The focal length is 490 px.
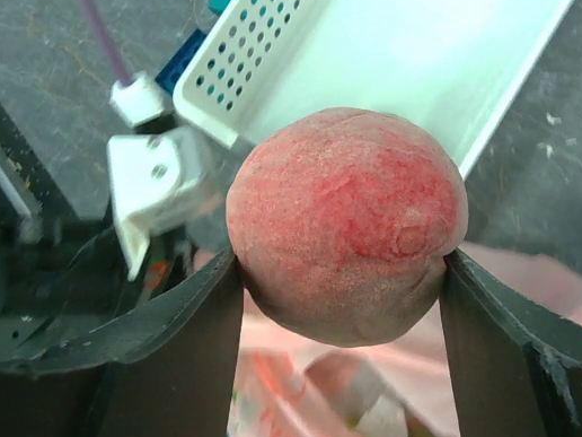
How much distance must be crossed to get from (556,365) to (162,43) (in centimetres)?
47.4

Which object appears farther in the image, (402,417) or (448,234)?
(402,417)

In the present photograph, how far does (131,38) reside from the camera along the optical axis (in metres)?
0.482

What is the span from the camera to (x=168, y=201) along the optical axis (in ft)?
0.770

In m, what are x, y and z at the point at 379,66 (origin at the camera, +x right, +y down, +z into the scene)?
(0.074, -0.127, 0.397)

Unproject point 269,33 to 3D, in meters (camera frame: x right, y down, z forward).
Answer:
(-0.017, -0.149, 0.392)

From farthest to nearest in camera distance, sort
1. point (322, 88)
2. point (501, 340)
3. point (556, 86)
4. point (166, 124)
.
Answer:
point (322, 88) → point (556, 86) → point (166, 124) → point (501, 340)

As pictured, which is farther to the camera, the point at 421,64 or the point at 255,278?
the point at 421,64

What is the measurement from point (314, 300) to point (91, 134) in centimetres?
41.2

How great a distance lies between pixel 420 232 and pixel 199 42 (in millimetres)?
384

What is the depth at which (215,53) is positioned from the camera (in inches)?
14.31

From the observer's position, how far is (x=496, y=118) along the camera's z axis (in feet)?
0.930

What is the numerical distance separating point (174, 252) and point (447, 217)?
18.5 centimetres

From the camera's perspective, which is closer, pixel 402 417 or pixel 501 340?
pixel 501 340

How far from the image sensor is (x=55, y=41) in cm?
50.9

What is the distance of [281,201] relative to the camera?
12.5 centimetres

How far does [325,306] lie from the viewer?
12.6 cm

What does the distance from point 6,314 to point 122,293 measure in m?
0.055

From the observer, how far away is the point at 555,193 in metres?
0.341

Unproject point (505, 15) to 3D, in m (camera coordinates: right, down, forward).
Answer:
(0.173, -0.164, 0.369)

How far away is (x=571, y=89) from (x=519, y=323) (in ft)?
1.114

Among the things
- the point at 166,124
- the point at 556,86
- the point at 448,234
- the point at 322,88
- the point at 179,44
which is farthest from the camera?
the point at 179,44

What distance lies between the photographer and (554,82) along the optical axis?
13.92 inches
